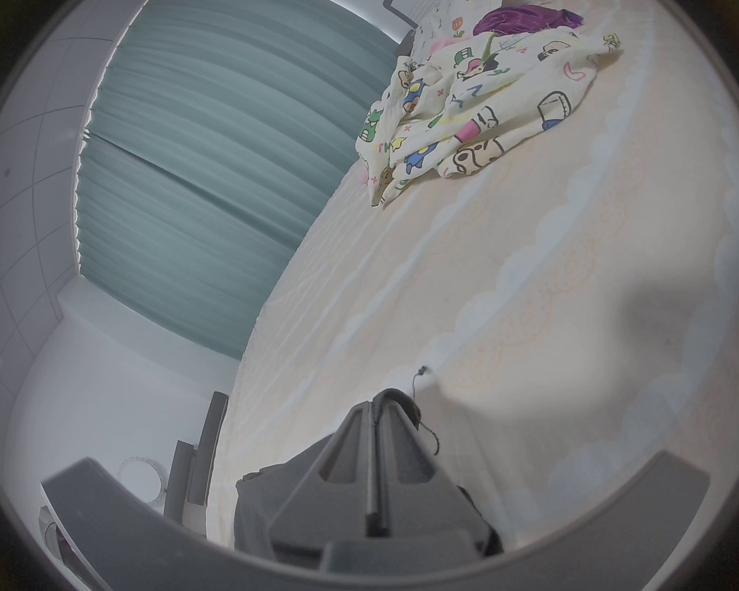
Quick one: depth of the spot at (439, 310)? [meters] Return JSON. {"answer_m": 0.114}
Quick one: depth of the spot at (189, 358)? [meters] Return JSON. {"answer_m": 1.819}
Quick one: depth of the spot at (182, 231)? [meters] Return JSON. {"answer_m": 1.292}
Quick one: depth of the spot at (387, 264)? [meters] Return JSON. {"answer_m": 0.186}
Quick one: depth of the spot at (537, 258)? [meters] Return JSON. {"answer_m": 0.076}
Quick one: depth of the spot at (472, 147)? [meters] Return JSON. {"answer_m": 0.125}
